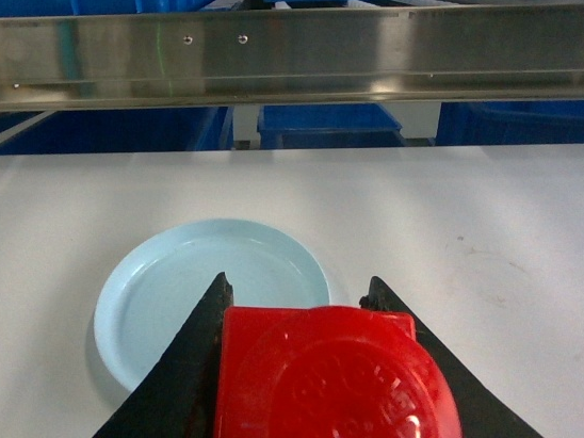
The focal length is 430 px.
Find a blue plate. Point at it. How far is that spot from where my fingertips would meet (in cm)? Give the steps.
Where the fingertips would meet: at (297, 288), depth ≈ 10.1 cm
Blue plate: at (149, 294), depth ≈ 36.3 cm
Forward = object depth - fingertip depth = 36.3 - 10.1 = 26.2 cm
Right of the fingertips ≈ -10.2 cm
Down from the fingertips ≈ 6.5 cm
Straight-line distance = sqrt(forward^2 + right^2 + down^2) = sqrt(26.2^2 + (-10.2)^2 + 6.5^2) = 28.9 cm
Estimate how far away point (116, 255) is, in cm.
40.7
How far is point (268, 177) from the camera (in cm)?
50.7
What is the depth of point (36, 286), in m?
0.38
